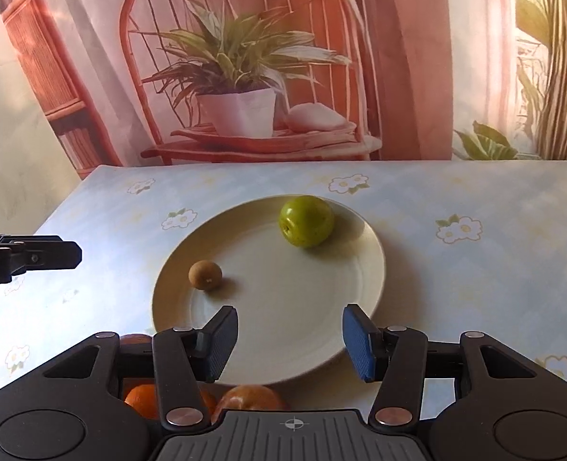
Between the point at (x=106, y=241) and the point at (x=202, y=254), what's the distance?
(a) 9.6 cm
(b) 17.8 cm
(b) 17.8 cm
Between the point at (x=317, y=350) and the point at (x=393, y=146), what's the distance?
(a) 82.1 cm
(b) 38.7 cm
(b) 38.7 cm
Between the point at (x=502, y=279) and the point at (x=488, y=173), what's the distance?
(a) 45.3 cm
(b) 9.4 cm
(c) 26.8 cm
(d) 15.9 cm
(d) 15.9 cm
